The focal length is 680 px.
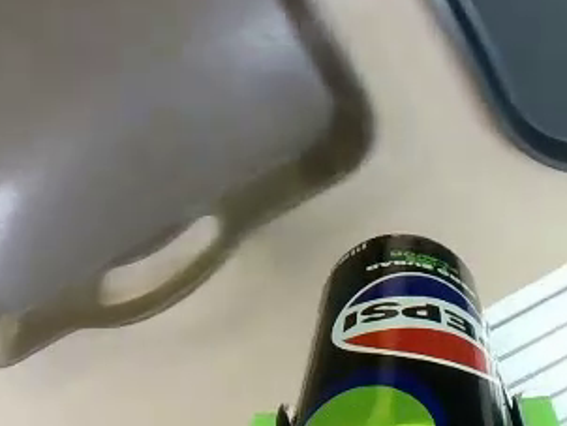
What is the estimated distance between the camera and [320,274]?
1.239 feet

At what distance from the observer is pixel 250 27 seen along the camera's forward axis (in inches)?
13.27

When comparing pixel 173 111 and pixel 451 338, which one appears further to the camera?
pixel 173 111

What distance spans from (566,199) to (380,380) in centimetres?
27.0

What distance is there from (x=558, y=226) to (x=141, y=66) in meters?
0.244

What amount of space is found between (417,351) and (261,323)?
0.868 ft

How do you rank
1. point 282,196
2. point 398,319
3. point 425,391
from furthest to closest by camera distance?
point 282,196
point 398,319
point 425,391

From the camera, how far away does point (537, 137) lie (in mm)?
337

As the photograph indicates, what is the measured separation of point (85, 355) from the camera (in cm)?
40.8

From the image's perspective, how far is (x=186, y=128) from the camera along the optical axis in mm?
356

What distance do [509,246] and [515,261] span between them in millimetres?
10

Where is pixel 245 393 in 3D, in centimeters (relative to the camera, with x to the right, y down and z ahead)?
(-2.6, 11.0, 40.8)

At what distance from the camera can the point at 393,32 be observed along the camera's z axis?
1.093 ft

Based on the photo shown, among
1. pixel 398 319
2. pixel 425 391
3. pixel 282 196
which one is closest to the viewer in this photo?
pixel 425 391

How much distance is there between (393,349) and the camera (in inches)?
5.23

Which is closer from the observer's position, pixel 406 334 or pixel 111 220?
pixel 406 334

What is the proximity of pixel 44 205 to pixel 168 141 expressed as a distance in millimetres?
85

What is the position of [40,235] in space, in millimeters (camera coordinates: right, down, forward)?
(-144, 11, 383)

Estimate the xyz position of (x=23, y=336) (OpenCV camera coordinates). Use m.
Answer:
(-0.161, 0.072, 0.392)

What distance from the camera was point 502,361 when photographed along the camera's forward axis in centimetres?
54.6

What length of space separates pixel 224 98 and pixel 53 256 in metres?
0.139

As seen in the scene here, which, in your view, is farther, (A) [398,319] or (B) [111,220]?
(B) [111,220]

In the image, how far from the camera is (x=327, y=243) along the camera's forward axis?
372 millimetres
